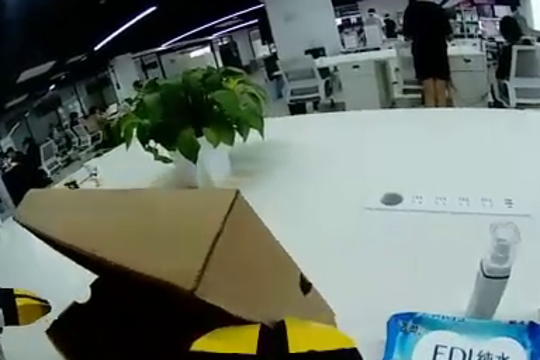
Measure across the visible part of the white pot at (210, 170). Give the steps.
True size ≈ 14.4 cm
Edges: (173, 162), (229, 162)
Size in pixels = 229 − 173 = 56 px
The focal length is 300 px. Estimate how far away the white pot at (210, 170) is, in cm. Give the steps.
Depth = focal length × true size / size in pixels = 300 × 14.4 / 56 = 77.1 cm
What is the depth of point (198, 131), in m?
0.628
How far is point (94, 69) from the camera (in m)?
5.293
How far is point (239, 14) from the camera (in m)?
5.286
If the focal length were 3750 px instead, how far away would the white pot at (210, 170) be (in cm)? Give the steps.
Depth = focal length × true size / size in pixels = 3750 × 14.4 / 56 = 964.3 cm
